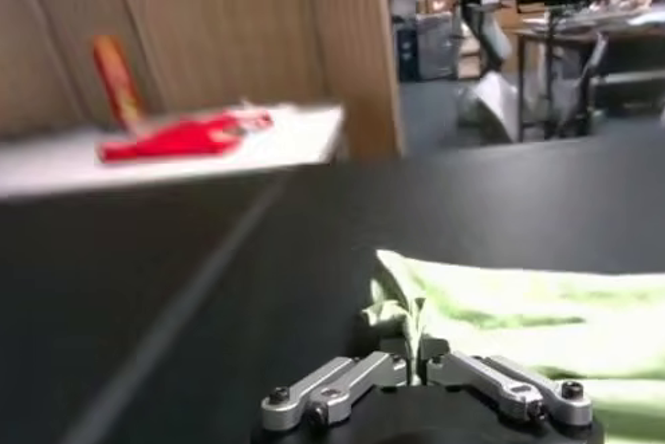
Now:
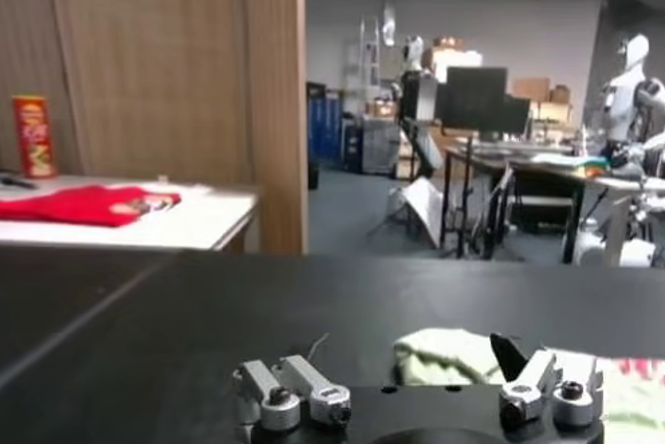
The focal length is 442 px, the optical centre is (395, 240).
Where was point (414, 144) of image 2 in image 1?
[479, 34]
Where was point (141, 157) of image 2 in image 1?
[217, 86]
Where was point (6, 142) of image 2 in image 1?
[89, 92]
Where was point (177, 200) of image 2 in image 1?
[269, 120]
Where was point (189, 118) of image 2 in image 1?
[256, 35]
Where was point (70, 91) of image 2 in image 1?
[137, 26]
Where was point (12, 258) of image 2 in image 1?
[138, 195]
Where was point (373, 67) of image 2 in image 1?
out of view
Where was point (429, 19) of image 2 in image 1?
out of view
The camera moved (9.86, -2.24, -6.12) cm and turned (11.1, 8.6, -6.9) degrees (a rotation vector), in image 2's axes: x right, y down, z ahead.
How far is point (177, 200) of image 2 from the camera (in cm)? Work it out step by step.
Same point in image 1: (269, 120)
Lens distortion: small
Corrected for the turn = (269, 120) rotated by (-11.1, -8.6, 6.9) degrees = (211, 186)
Parallax in x = 211 - 177 = 34 px
Pixels from centre = 211 - 395 = -184 px
Depth = (focal length * move right - pixels from centre * move ahead) / parallax = (442 * 9.86 - (-184) * (-6.12)) / 34 = (4358.12 - 1126.08) / 34 = 3232.04 / 34 = 95.1 cm
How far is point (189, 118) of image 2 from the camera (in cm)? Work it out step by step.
Same point in image 1: (256, 35)
Lens distortion: small
Corrected for the turn = (256, 35) rotated by (-11.1, -8.6, 6.9) degrees = (213, 105)
Parallax in x = 213 - 189 = 24 px
Pixels from centre = 213 - 395 = -182 px
Depth = (focal length * move right - pixels from centre * move ahead) / parallax = (442 * 9.86 - (-182) * (-6.12)) / 24 = (4358.12 - 1113.84) / 24 = 3244.28 / 24 = 135.2 cm
